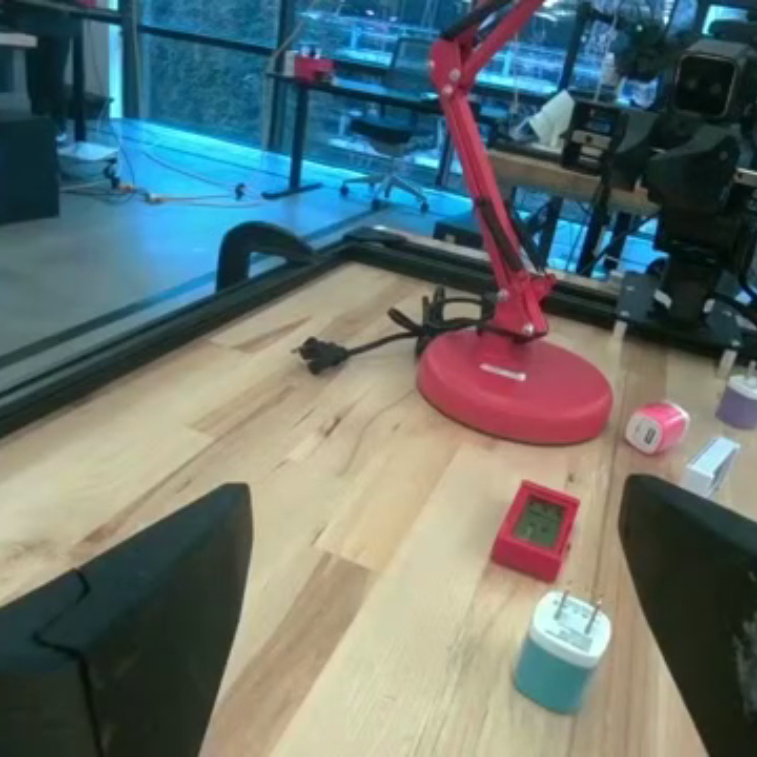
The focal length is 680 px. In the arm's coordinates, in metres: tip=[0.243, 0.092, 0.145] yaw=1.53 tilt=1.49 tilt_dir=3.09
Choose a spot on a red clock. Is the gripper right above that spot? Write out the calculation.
Red clock: at (535, 524)
Where the gripper would land: below the image
Offset right in the image: about 0.093 m
Offset up in the image: about 0.212 m
Image right, in the arm's axes = (cos(yaw), sin(yaw)) = (cos(1.53), sin(1.53)) = (0.041, 0.999)
Image up, in the arm's axes = (-sin(yaw), cos(yaw)) = (-0.999, 0.041)
Move = offset right * image right + offset up * image up = 0.093 * (0.041, 0.999) + 0.212 * (-0.999, 0.041) = (-0.208, 0.102) m
New position = tip + move = (0.243, 0.092) + (-0.208, 0.102) = (0.035, 0.194) m
Distance to move = sqrt((-0.208)^2 + 0.102^2) = 0.232 m
Lined up (within 0.02 m)? 0.232 >= 0.02, so no
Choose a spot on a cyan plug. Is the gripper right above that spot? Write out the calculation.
Cyan plug: at (562, 646)
Where the gripper would land: below the image
Offset right in the image: about 0.078 m
Offset up in the image: about 0.105 m
Image right, in the arm's axes = (cos(yaw), sin(yaw)) = (cos(1.53), sin(1.53)) = (0.041, 0.999)
Image up, in the arm's axes = (-sin(yaw), cos(yaw)) = (-0.999, 0.041)
Move = offset right * image right + offset up * image up = 0.078 * (0.041, 0.999) + 0.105 * (-0.999, 0.041) = (-0.102, 0.082) m
New position = tip + move = (0.243, 0.092) + (-0.102, 0.082) = (0.141, 0.174) m
Distance to move = sqrt((-0.102)^2 + 0.082^2) = 0.131 m
Lined up (within 0.02 m)? 0.131 >= 0.02, so no
